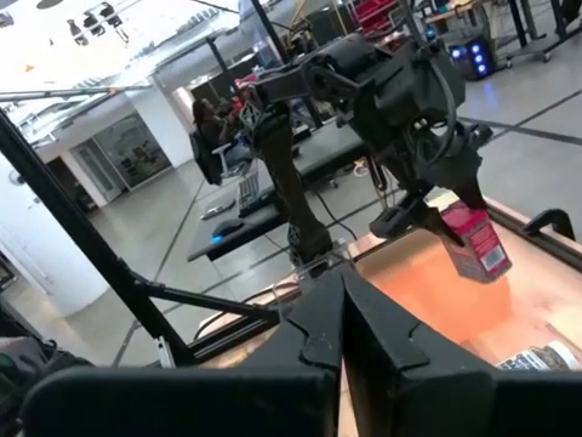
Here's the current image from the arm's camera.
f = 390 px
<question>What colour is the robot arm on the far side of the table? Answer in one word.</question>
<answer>Black</answer>
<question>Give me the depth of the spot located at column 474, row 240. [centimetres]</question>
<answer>46cm.</answer>
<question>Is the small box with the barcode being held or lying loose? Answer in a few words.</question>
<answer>Held in a gripper</answer>
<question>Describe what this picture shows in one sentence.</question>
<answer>A black robot arm grips a small box over a table in an open workspace, with a desk and a seated person in the background.</answer>
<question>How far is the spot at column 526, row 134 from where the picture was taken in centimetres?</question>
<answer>307cm.</answer>
